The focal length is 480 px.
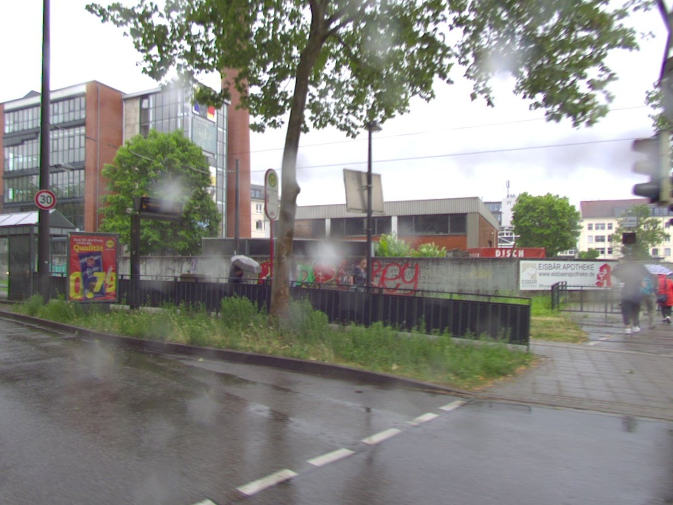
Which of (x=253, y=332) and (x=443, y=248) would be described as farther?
(x=443, y=248)

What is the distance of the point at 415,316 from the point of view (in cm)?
968

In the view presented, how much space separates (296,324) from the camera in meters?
8.71

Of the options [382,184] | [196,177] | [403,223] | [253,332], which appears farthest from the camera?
[196,177]

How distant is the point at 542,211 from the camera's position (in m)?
49.6

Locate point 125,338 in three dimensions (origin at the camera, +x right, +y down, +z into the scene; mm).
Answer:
(-4245, 1689, 9250)

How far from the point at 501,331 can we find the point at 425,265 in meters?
11.9

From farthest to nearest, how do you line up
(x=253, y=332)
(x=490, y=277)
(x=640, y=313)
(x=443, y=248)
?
1. (x=443, y=248)
2. (x=490, y=277)
3. (x=640, y=313)
4. (x=253, y=332)

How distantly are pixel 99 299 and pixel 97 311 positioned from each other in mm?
625

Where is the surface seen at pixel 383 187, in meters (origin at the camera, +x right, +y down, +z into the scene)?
(1.02, -1.39, 10.59)

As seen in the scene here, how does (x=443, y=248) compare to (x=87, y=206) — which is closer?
(x=443, y=248)

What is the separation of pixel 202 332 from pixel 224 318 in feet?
7.34

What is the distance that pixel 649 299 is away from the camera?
1352 cm

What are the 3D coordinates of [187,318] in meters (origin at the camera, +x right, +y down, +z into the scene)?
(-3.17, 1.35, 9.89)

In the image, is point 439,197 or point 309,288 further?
point 439,197

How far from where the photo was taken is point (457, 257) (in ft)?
68.4

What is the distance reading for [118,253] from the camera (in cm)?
1279

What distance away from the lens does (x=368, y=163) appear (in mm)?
10100

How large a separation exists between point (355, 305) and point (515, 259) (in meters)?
12.7

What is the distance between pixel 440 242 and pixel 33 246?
19097mm

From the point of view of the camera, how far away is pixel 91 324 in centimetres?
1067

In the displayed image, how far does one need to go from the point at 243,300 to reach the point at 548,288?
15190mm

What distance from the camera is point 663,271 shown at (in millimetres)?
13475
